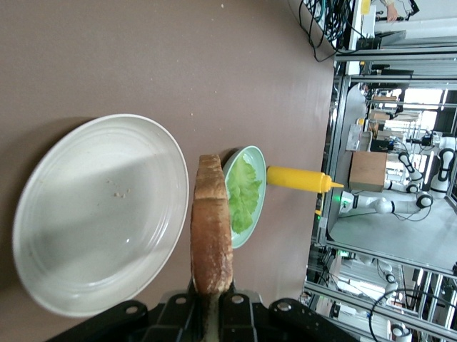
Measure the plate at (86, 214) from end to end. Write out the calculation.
Real size ≈ 19.3 cm
Edges: (52, 311), (149, 119)
Size in pixels = √((149 − 52)² + (311 − 119)²) = 215 px
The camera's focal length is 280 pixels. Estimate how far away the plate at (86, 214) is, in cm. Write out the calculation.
Distance = focal length × real size ÷ size in pixels = 280 × 19.3 ÷ 215 = 25.1 cm
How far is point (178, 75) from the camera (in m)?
0.35
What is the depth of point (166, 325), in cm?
9.5
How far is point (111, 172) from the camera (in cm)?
27.8
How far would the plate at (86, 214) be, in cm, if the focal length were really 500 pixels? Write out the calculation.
Distance = focal length × real size ÷ size in pixels = 500 × 19.3 ÷ 215 = 44.9 cm
